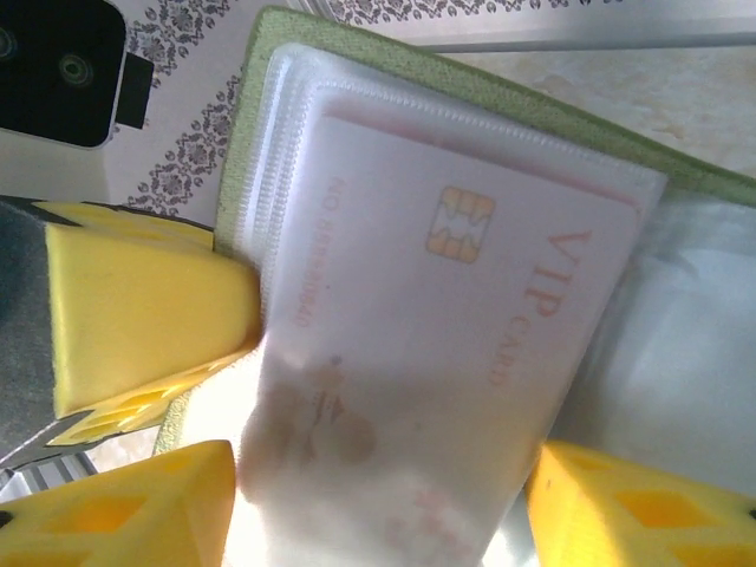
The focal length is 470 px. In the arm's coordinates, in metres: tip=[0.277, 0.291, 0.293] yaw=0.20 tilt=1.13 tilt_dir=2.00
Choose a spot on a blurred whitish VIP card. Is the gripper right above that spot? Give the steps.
Blurred whitish VIP card: pixel (449, 319)
Spot straight below the gripper: (381, 464)
Error right in the picture ≈ 0.023 m
Error up in the picture ≈ 0.017 m
Picture right, in the arm's axes = (cos(yaw), sin(yaw)) = (cos(0.20), sin(0.20)) = (0.980, 0.199)
Picture up, in the arm's axes = (-sin(yaw), cos(yaw)) = (-0.199, 0.980)
Move = error right × picture right + error up × picture up = 0.023 × (0.980, 0.199) + 0.017 × (-0.199, 0.980) = (0.019, 0.021) m
Target = tip + move = (0.277, 0.291) + (0.019, 0.021) = (0.296, 0.312) m
Length of the move = √(0.019² + 0.021²) = 0.028 m
Lined up (within 0.02 m)? 0.028 ≥ 0.02, so no
